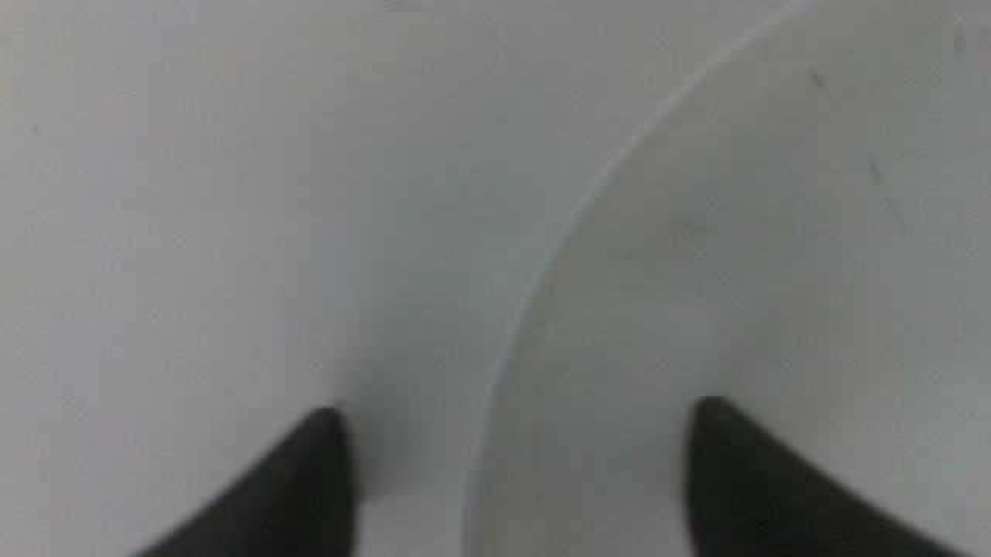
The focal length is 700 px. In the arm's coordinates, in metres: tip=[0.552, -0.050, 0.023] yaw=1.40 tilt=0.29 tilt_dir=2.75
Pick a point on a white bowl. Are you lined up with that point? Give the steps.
White bowl: pixel (765, 277)
Where the gripper would land: (520, 434)
Error right in the picture ≈ 0.045 m
Error up in the picture ≈ 0.026 m
Picture right, in the arm's axes = (cos(yaw), sin(yaw)) = (cos(1.40), sin(1.40)) = (0.170, 0.985)
Picture up, in the arm's axes = (-sin(yaw), cos(yaw)) = (-0.985, 0.170)
Move = error right * picture right + error up * picture up = 0.045 * (0.170, 0.985) + 0.026 * (-0.985, 0.170) = (-0.018, 0.049) m
New position = tip + move = (0.552, -0.050) + (-0.018, 0.049) = (0.534, -0.001) m
Length of the move = sqrt((-0.018)^2 + 0.049^2) = 0.052 m
Lined up (within 0.02 m)? 0.052 >= 0.02, so no
